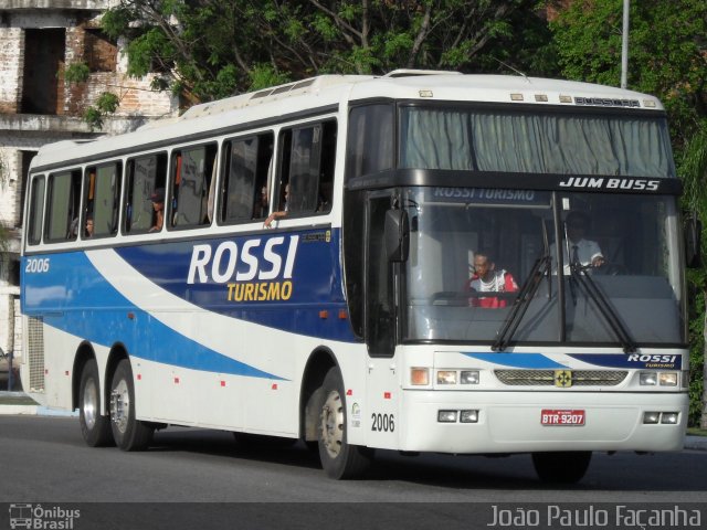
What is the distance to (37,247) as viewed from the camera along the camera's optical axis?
24062 mm

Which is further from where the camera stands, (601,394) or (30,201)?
(30,201)

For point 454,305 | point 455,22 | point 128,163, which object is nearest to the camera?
point 454,305

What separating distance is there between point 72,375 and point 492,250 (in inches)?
364

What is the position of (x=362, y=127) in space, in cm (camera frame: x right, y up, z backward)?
(8, 121, -1550)

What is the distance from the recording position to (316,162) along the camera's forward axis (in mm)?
16219

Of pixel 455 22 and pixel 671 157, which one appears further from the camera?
pixel 455 22

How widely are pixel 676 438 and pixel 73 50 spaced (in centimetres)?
3526

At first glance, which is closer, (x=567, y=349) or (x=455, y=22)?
(x=567, y=349)

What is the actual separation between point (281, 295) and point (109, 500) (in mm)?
3697

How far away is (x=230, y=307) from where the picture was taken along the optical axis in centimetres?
1817

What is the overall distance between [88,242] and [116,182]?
99 cm

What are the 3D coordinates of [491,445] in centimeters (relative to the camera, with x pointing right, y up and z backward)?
(112, -147, -1438)

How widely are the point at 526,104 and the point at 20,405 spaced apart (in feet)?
63.0

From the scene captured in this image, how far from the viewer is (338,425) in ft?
51.9

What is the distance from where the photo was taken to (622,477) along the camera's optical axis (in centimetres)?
1734

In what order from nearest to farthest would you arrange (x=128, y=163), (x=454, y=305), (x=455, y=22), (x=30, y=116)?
(x=454, y=305), (x=128, y=163), (x=455, y=22), (x=30, y=116)

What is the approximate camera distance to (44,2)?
156 ft

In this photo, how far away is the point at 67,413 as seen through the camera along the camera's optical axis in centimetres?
3153

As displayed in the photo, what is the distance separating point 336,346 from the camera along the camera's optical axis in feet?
51.7

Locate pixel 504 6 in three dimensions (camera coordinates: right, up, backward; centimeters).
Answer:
(324, 557, -3788)

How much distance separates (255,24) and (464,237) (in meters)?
25.1

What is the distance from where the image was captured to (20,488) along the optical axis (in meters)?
14.7
